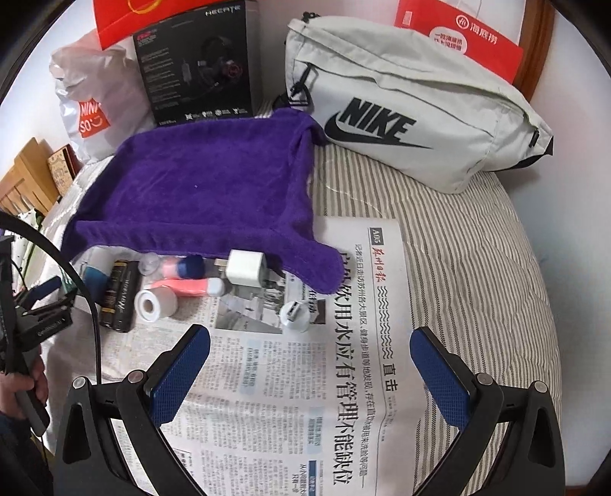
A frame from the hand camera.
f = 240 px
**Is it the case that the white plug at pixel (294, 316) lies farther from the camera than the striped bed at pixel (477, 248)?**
No

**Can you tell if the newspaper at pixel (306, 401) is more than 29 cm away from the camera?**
No

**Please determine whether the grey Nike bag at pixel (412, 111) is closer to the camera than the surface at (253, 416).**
No

